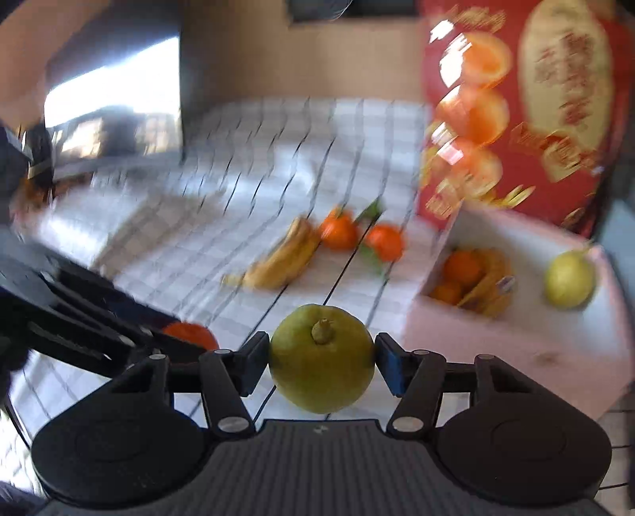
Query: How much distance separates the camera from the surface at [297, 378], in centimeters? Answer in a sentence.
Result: From the lens, the surface at [297, 378] is about 11.4 cm away.
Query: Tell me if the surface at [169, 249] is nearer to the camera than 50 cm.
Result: yep
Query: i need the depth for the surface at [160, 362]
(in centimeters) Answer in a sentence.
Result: The surface at [160, 362] appears at a camera distance of 7.7 cm.
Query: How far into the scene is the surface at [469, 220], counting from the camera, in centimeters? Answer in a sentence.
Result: Along the camera's viewing axis, the surface at [469, 220] is 31.5 cm out.
